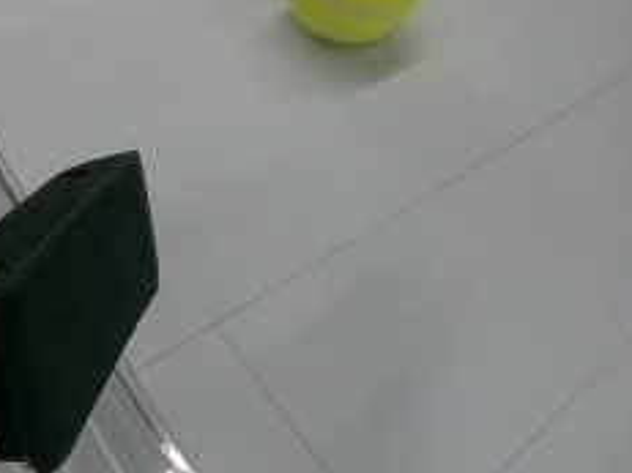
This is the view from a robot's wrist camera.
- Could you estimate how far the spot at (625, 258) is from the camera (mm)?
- Approx. 230 mm
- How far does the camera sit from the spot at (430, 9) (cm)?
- Approx. 31.7 cm
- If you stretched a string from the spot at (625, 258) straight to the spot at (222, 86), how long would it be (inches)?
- Approx. 7.3 in
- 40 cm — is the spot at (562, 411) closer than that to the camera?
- Yes
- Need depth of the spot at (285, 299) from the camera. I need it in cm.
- Approx. 20.5 cm
